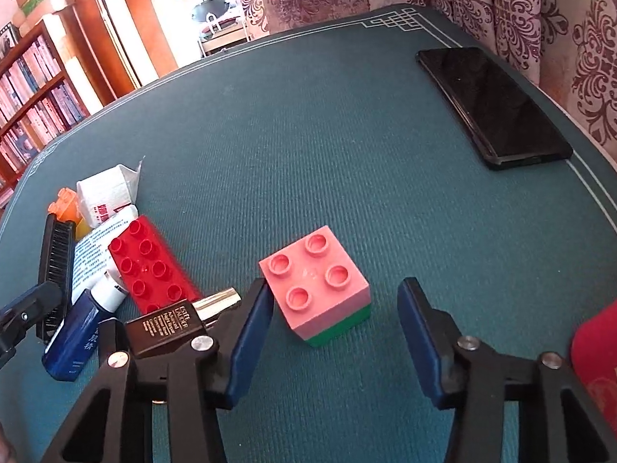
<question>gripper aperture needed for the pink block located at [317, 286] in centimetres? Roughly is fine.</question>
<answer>3 cm</answer>
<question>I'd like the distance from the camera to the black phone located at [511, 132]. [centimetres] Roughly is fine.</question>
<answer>18 cm</answer>
